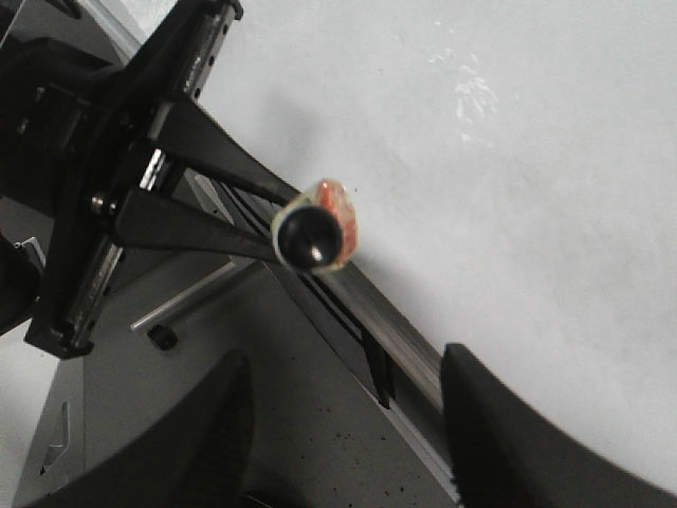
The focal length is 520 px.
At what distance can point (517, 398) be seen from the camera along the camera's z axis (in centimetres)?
8.4

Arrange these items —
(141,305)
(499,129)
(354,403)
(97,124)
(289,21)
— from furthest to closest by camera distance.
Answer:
1. (141,305)
2. (354,403)
3. (289,21)
4. (499,129)
5. (97,124)

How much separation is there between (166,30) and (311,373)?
3.680 ft

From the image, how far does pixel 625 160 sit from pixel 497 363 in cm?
9.8

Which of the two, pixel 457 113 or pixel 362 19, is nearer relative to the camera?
pixel 457 113

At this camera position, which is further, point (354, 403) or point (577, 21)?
point (354, 403)

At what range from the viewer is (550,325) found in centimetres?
21.3

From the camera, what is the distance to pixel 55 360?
16.21 inches

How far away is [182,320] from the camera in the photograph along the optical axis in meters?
1.369

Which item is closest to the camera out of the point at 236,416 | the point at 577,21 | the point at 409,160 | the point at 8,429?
the point at 236,416

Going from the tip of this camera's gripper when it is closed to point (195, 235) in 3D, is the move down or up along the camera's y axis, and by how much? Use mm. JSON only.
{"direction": "up", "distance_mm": 34}

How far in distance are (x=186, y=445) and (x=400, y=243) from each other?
0.199 m

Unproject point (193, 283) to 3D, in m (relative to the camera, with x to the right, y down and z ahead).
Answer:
(-0.411, 0.110, 1.425)

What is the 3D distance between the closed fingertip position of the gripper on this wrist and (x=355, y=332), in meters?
0.192

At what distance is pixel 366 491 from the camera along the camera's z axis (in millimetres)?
1071

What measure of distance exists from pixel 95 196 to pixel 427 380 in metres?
0.167

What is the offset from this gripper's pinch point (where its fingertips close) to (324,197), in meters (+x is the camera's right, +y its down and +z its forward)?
(-0.006, -0.044, 0.023)

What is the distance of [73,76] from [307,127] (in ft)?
0.485

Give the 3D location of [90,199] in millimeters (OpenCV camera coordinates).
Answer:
(-88, -15, 181)

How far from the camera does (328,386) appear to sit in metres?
1.218

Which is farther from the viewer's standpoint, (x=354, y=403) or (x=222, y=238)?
(x=354, y=403)

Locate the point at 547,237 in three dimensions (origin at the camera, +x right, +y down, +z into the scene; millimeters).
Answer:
(84, -2, 213)

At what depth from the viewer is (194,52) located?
19.9 centimetres

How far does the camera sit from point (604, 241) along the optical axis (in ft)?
0.650

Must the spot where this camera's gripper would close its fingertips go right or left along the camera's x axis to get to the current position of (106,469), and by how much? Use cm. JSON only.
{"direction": "left", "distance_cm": 3.2}

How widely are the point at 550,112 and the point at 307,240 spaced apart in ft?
0.483

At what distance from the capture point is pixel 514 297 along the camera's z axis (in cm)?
22.3
